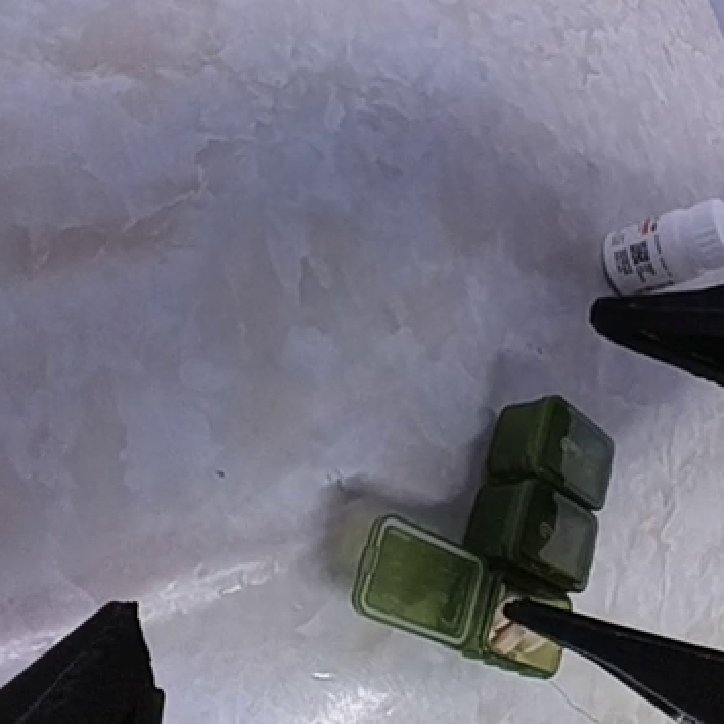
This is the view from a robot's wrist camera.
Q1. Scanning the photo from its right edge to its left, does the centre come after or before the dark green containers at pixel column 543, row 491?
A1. After

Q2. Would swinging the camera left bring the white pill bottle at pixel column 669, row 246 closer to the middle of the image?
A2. No

